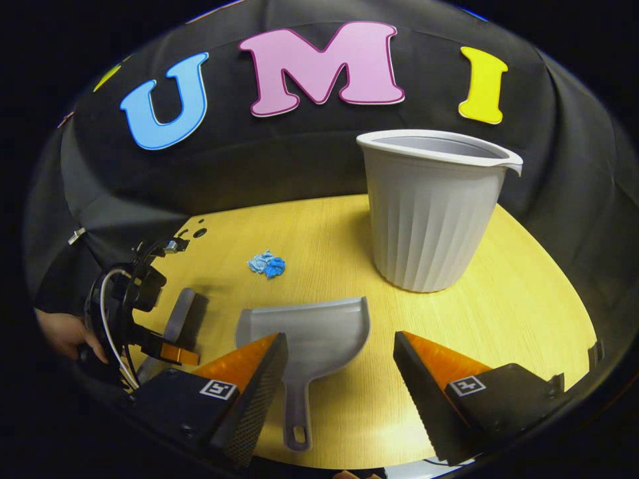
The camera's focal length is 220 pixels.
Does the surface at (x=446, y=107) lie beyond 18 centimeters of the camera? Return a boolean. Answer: true
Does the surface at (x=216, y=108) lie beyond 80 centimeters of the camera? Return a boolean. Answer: false
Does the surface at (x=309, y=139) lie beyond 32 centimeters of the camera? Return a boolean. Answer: true
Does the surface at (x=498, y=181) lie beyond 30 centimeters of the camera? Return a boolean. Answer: false
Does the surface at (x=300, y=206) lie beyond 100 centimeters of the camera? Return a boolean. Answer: false
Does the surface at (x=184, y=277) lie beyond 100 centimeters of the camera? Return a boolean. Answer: false
